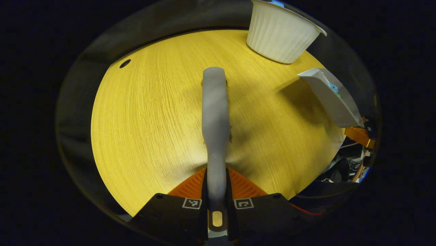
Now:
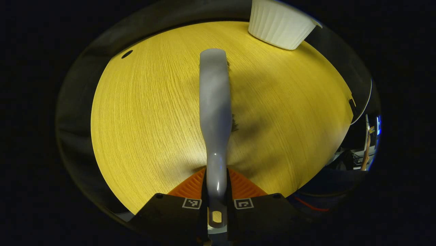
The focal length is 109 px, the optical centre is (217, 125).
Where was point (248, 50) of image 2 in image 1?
[244, 67]
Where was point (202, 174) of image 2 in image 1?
on the gripper
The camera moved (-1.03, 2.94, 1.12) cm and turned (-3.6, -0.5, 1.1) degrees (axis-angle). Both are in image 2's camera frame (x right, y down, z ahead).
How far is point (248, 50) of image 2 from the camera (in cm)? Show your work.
In image 1: (244, 67)
Lens distortion: too large to triangulate
Depth by eye ~ 16.6 cm
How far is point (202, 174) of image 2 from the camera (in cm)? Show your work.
In image 1: it moves with the camera, so can't triangulate
Depth by eye ~ 11.4 cm
